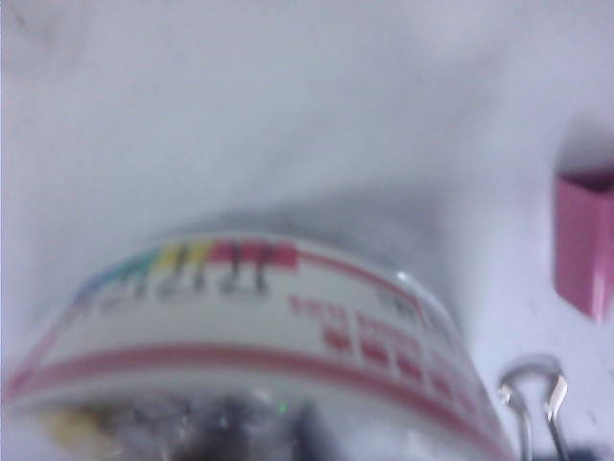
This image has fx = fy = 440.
- depth of the surface at [200, 166]
(in m)
= 0.080
- Depth estimate for the surface at [237, 144], please. (in m)
= 0.079
- How much distance separates the camera from the surface at [55, 54] in m?
= 0.072
- Please verify whether the lens is less than 0.04 m from the surface at [327, 71]. True or false?
= false
- How far off is the surface at [471, 113] from whoever took this picture in m?
= 0.077
- What's the depth to the surface at [575, 437] in m?
= 0.110
- I'd like the distance from the camera to the surface at [382, 263]. (in m)
= 0.089
